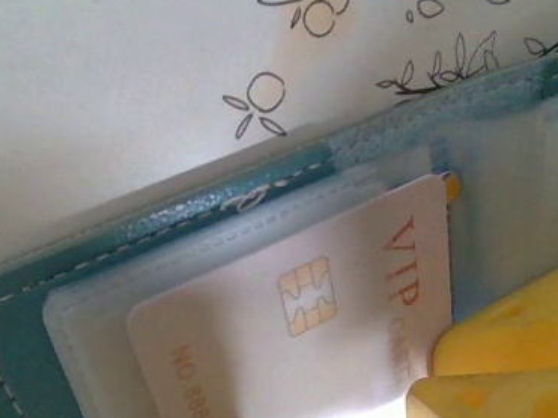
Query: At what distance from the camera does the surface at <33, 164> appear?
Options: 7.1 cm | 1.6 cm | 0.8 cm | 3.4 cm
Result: 7.1 cm
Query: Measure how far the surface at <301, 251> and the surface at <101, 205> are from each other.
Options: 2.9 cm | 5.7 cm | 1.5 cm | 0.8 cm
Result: 2.9 cm
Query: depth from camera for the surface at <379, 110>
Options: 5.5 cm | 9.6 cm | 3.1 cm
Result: 9.6 cm
